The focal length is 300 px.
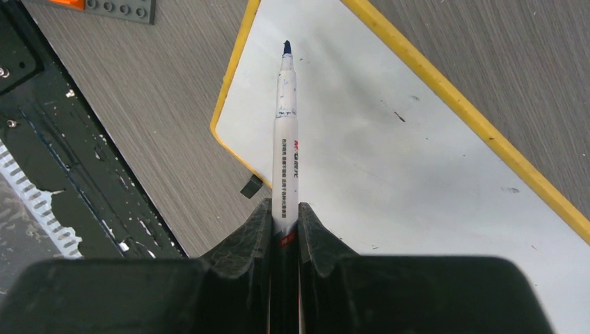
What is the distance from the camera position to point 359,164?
0.649ft

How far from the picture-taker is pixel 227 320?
54mm

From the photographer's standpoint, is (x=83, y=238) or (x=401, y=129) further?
(x=83, y=238)

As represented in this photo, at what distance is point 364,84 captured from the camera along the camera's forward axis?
148mm

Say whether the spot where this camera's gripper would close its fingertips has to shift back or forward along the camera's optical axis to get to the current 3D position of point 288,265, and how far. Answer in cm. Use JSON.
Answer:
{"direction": "back", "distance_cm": 4.1}

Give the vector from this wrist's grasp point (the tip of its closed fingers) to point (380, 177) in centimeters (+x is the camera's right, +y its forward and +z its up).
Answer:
(6.1, 4.5, 1.4)

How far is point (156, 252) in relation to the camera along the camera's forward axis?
353 mm

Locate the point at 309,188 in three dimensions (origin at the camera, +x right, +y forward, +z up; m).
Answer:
(0.016, 0.262, -0.016)

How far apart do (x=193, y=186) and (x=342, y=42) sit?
25.0 centimetres

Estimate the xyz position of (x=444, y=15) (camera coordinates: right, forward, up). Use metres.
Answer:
(0.149, 0.290, 0.151)

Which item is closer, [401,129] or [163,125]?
[401,129]

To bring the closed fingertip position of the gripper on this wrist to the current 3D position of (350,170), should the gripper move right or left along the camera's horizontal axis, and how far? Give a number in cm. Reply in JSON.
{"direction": "right", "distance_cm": 4.4}

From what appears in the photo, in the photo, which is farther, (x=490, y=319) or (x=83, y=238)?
(x=83, y=238)

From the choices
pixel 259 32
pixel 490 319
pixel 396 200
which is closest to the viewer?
pixel 490 319

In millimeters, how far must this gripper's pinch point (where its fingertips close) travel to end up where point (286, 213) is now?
35

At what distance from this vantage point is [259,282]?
7.6 centimetres

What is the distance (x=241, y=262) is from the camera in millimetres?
75

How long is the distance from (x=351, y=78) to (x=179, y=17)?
0.231m

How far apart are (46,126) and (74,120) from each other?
0.032 meters

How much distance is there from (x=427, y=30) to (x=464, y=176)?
0.660 ft

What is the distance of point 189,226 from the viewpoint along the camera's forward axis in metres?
0.345

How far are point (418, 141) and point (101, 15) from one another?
32.7 centimetres

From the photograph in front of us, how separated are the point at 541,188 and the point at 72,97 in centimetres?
40.2

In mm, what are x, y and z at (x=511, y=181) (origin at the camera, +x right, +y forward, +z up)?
(105, 142, -5)

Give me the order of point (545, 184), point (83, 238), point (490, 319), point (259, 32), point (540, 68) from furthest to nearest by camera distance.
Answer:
1. point (83, 238)
2. point (540, 68)
3. point (259, 32)
4. point (545, 184)
5. point (490, 319)

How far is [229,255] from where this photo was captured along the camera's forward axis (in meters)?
0.081

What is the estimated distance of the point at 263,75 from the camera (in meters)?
0.189
